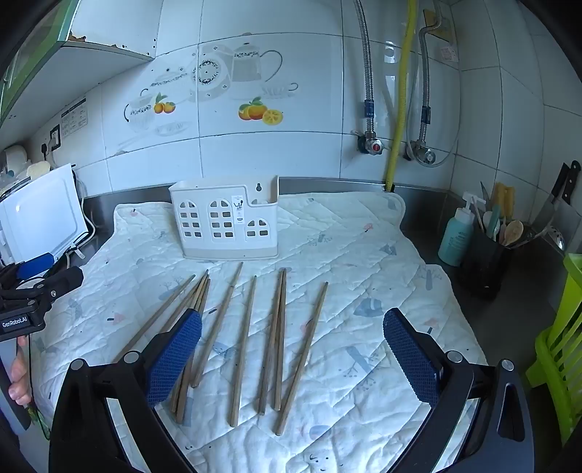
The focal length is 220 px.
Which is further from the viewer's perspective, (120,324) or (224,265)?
(224,265)

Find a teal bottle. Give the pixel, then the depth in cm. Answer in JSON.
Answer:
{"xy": [457, 237], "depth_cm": 37.2}

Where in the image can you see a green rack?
(560, 349)

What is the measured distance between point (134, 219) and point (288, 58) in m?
0.562

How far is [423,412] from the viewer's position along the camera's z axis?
0.158 meters

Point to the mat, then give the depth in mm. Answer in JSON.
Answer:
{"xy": [364, 277], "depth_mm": 364}

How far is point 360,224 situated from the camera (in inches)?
20.26

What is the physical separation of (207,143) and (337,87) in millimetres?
324

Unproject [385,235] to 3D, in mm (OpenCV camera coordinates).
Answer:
(224, -27, 492)

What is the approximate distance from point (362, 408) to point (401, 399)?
0.046m

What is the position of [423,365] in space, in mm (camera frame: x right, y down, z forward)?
(49, 43, 63)

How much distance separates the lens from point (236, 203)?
0.356m

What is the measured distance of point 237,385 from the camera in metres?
0.201

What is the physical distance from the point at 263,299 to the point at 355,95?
46.2cm

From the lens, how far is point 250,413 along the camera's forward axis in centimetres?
17.7

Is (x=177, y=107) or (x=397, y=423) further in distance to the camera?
(x=177, y=107)

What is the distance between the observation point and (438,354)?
2.46 inches

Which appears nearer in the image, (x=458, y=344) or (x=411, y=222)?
(x=458, y=344)

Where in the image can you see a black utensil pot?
[487, 258]

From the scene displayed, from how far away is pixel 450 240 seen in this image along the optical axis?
387mm

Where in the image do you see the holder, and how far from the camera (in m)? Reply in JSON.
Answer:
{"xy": [226, 222], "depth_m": 0.373}

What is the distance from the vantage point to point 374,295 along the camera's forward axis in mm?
321
